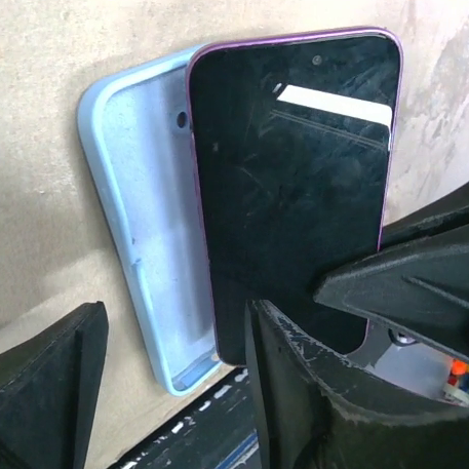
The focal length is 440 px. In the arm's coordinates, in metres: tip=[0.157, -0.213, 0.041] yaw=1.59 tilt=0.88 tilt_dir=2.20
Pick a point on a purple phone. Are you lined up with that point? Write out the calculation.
Purple phone: at (291, 94)
Where the gripper would land if lowered vertically: (111, 273)
Gap right in the picture ≈ 0.043 m
Gap up in the picture ≈ 0.068 m
Picture right, in the arm's axes = (cos(yaw), sin(yaw)) = (cos(1.59), sin(1.59)) = (-0.019, 1.000)
Picture up, in the arm's axes = (-sin(yaw), cos(yaw)) = (-1.000, -0.019)
Move = gap right × picture right + gap up × picture up = 0.043 × (-0.019, 1.000) + 0.068 × (-1.000, -0.019) = (-0.069, 0.042) m
New position = tip + move = (0.157, -0.213) + (-0.069, 0.042) = (0.088, -0.171) m
Distance to move = √((-0.069)² + 0.042²) = 0.081 m
Lined up (within 0.02 m)? 0.081 ≥ 0.02, so no
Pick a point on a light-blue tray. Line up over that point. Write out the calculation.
Light-blue tray: at (131, 117)
Where the gripper would land if lowered vertically: (111, 273)
Gap right in the picture ≈ 0.009 m
Gap up in the picture ≈ 0.060 m
Picture right, in the arm's axes = (cos(yaw), sin(yaw)) = (cos(1.59), sin(1.59)) = (-0.019, 1.000)
Picture up, in the arm's axes = (-sin(yaw), cos(yaw)) = (-1.000, -0.019)
Move = gap right × picture right + gap up × picture up = 0.009 × (-0.019, 1.000) + 0.060 × (-1.000, -0.019) = (-0.060, 0.008) m
New position = tip + move = (0.157, -0.213) + (-0.060, 0.008) = (0.097, -0.205) m
Distance to move = √((-0.060)² + 0.008²) = 0.061 m
Lined up before moving (within 0.02 m)? 0.061 ≥ 0.02, so no
